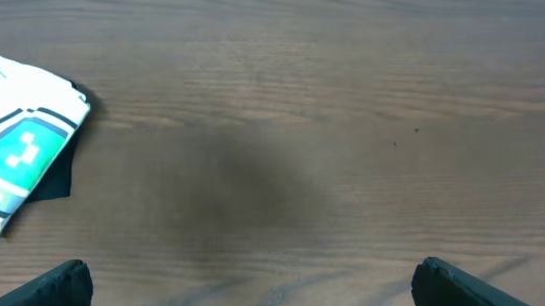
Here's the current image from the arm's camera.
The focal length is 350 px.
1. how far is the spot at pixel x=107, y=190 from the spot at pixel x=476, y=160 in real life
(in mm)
432
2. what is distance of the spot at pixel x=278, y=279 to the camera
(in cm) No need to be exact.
34
